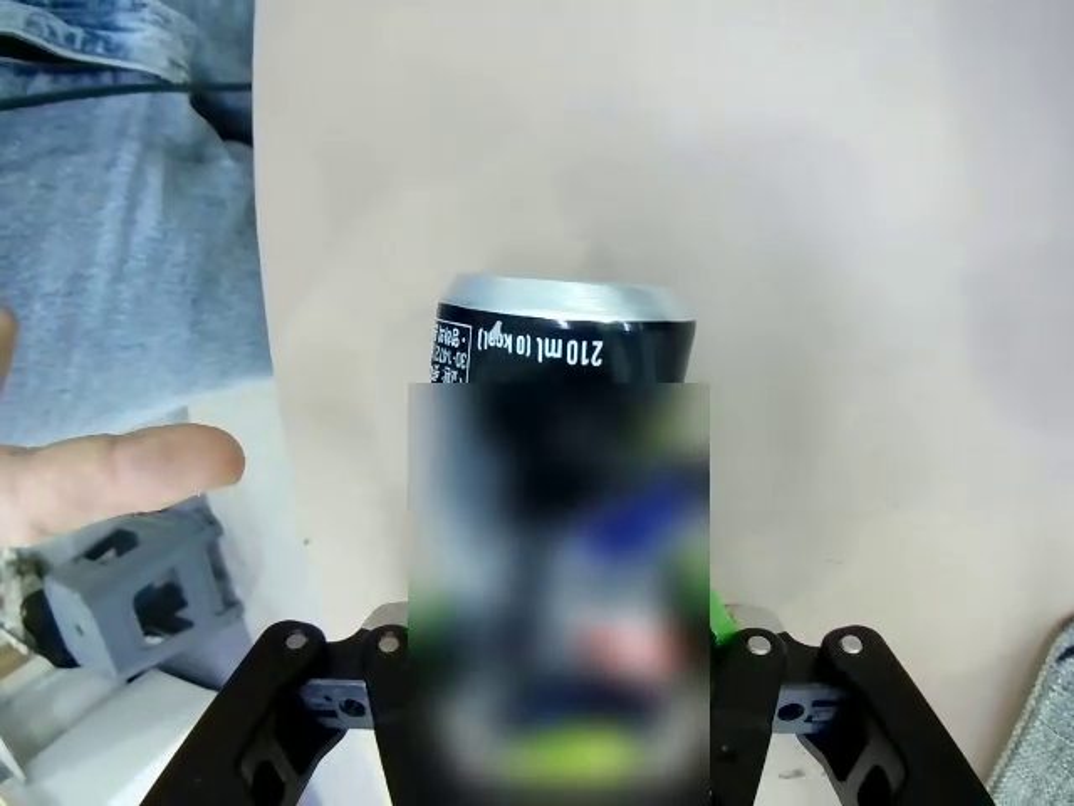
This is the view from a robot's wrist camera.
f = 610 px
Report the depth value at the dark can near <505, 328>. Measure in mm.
roughly 103 mm
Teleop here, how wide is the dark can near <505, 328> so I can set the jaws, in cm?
roughly 1.8 cm
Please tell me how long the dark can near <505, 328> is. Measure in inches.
roughly 1.9 in
